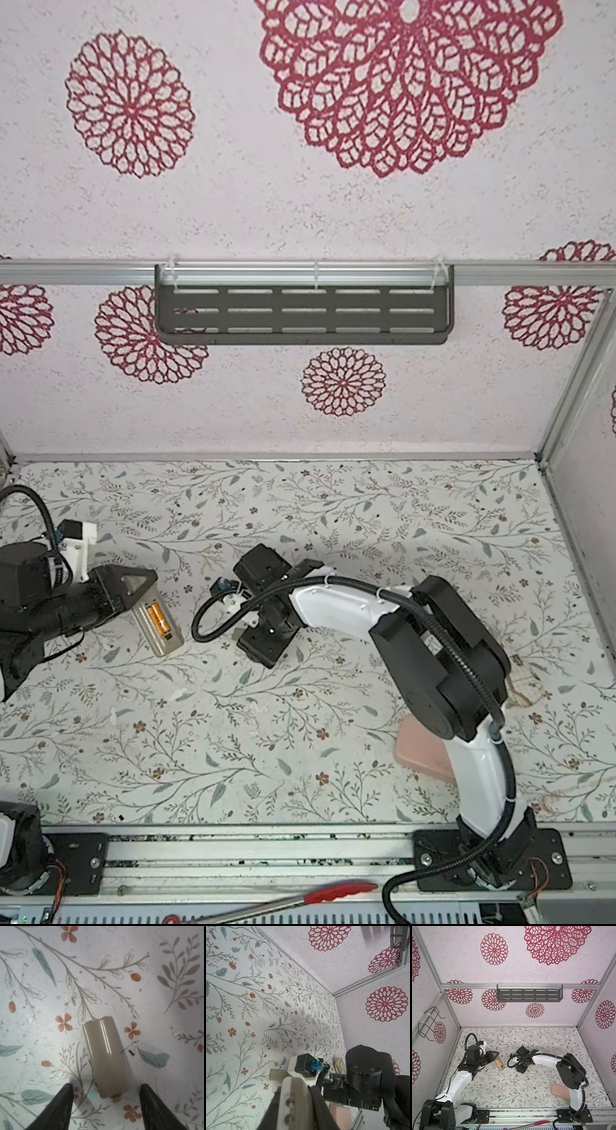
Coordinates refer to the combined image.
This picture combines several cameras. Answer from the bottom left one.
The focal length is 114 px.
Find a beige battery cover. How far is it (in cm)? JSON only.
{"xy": [106, 1056], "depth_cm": 8.8}
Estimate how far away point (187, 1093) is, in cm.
9.8
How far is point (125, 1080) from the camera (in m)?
0.089
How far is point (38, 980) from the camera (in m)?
0.087
